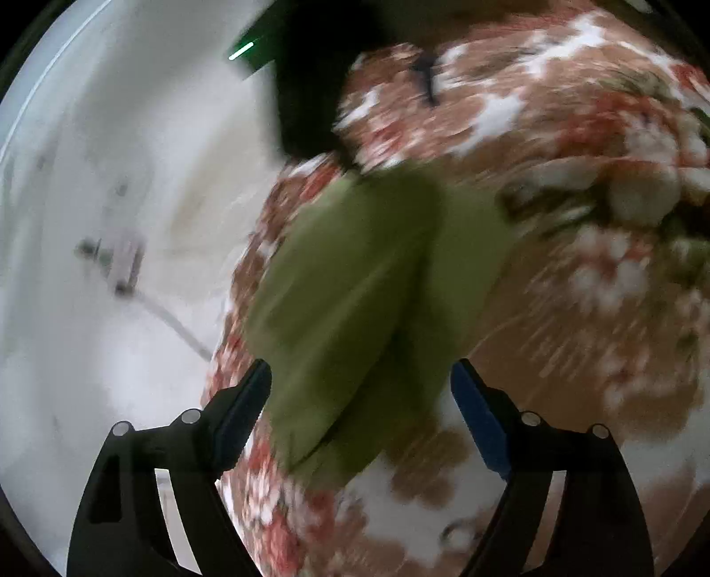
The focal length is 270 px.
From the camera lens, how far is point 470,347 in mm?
197

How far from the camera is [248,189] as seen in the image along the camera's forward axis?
74.5 cm

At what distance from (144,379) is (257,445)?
0.59m

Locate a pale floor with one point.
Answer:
[89,222]

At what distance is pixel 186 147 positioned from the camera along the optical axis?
24.22 inches

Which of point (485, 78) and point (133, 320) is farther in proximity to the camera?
point (133, 320)

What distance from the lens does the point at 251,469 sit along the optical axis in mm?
470

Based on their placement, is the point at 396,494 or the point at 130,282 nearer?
the point at 396,494

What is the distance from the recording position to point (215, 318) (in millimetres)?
795

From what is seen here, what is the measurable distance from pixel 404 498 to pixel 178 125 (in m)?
0.99

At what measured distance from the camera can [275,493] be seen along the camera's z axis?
0.36 m

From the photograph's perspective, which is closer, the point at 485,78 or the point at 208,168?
the point at 485,78

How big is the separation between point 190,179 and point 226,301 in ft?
1.33

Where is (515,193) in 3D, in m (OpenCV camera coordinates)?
(0.142, -0.091, 0.207)

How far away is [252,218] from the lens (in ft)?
2.55

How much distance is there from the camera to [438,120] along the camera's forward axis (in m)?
0.36

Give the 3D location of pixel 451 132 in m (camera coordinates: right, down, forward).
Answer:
(0.130, -0.227, 0.322)

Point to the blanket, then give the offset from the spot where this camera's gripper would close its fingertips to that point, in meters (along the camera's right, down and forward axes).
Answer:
(577,289), offset (0.147, -0.038, 0.010)

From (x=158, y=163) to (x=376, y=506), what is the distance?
94.2 centimetres
